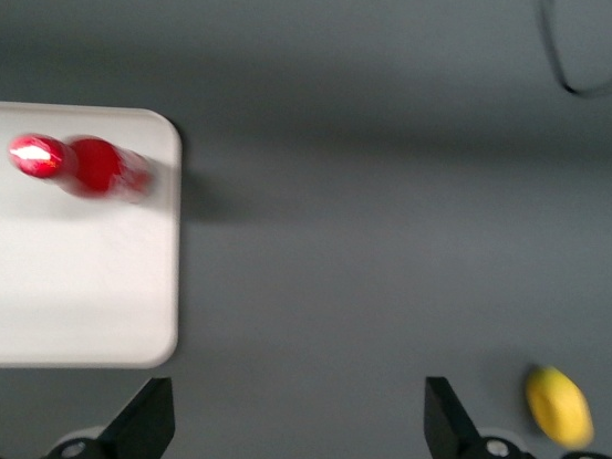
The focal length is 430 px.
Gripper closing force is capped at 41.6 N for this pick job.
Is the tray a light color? Yes, it's white
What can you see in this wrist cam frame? Red-capped bottle, white tray, yellow lemon-like object, black cable, gripper fingers
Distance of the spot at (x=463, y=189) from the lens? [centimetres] About 49 cm.
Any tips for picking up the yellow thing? Center the fingers across its narrow middle and close gently, since its rounded shape could roll or slip.
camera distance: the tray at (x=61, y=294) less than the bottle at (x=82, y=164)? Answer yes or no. No.
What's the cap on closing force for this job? Closing force is capped at 41.6 N.
